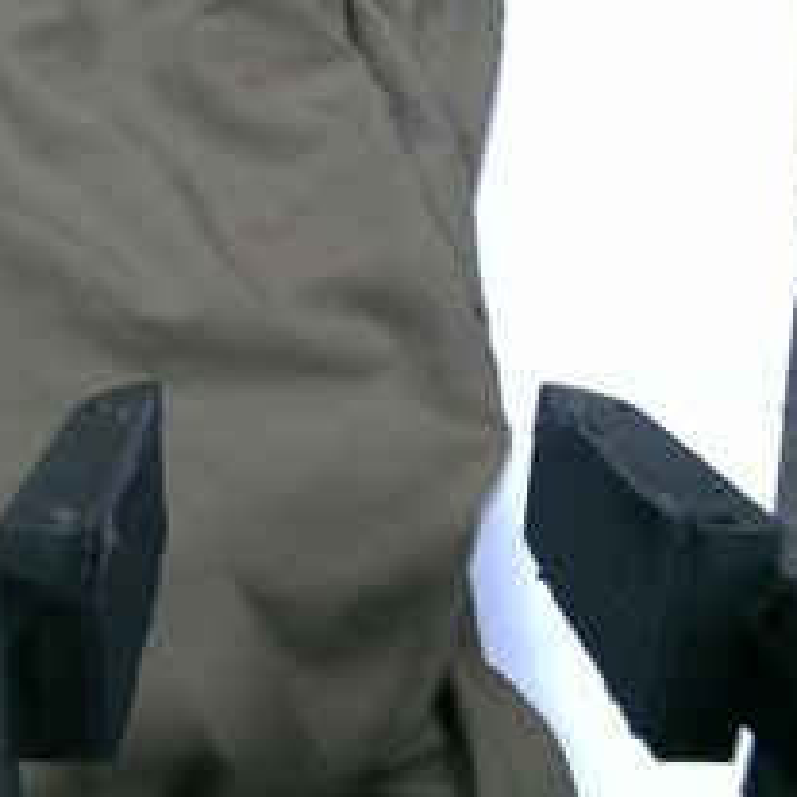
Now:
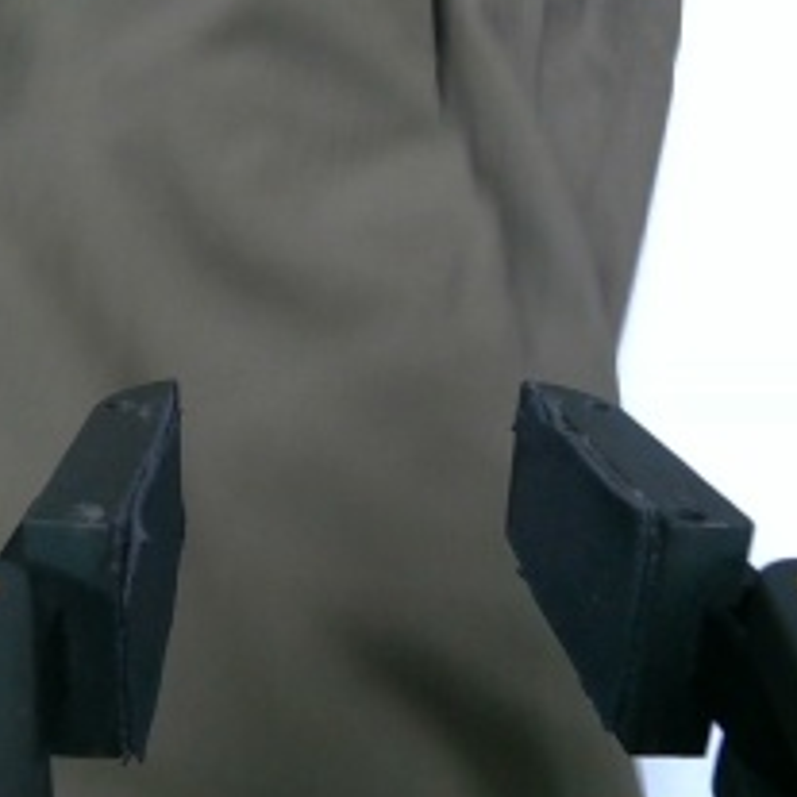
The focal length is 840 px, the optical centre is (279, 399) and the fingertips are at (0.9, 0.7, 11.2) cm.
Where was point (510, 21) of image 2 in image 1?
[395, 15]
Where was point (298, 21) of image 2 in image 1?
out of view
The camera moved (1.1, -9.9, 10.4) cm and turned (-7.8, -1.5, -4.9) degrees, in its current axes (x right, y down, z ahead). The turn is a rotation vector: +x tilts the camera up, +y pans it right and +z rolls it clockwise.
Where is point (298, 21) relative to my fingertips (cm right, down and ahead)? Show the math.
In image 1: out of view, so can't triangulate
Depth by eye ≈ 24.3 cm
Right of the camera = (x - centre x) × depth / focal length = (298 - 279) × 24.3 / 840 = 0.5 cm
Down from the camera = (y - centre y) × depth / focal length = (21 - 399) × 24.3 / 840 = -10.9 cm
From the fingertips = (right, down, depth) - fingertips = (0.5, -10.9, 24.3) - (0.9, 0.7, 11.2) = (-0.4, -11.6, 13.1) cm
Would the fingertips close on that exact spot? no
